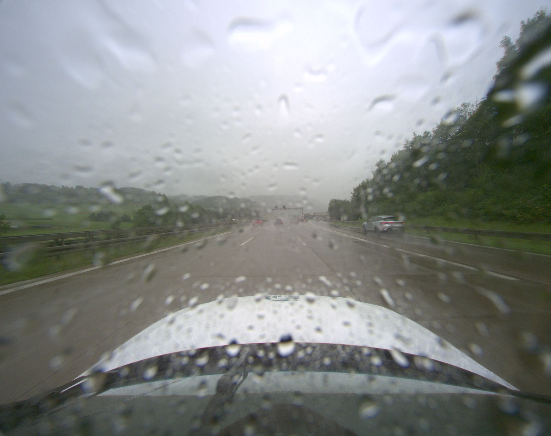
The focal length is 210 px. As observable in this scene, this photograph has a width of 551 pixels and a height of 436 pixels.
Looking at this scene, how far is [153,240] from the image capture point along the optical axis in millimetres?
12266

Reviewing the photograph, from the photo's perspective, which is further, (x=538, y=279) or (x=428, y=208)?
(x=428, y=208)

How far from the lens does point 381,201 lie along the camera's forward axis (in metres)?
39.1

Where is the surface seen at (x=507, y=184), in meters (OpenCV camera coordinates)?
(18.27, -2.55, 16.48)

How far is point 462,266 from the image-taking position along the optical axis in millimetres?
6134

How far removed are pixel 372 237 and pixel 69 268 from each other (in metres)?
16.2

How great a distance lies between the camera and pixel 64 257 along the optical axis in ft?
23.8

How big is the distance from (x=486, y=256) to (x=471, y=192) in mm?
14129

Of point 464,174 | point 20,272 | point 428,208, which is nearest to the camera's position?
point 20,272

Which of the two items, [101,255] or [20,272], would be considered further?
[101,255]

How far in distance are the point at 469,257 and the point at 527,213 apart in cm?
1084

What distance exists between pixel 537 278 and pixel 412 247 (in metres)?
5.16

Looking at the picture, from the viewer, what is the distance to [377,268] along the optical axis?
20.6ft

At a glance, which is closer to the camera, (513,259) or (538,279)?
(538,279)

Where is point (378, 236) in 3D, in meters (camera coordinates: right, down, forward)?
(7.47, 1.49, 15.57)

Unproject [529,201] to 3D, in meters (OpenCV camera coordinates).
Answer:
(15.02, -0.89, 12.38)

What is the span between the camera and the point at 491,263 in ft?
20.8

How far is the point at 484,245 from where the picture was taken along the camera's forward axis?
10292 millimetres

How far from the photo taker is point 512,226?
13.6 m

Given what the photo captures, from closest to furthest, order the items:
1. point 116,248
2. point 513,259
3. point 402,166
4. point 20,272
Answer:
point 20,272
point 513,259
point 116,248
point 402,166

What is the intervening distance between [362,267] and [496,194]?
56.4ft

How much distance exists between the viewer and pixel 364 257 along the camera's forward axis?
7966 mm

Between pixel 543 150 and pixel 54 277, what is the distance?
32579 mm
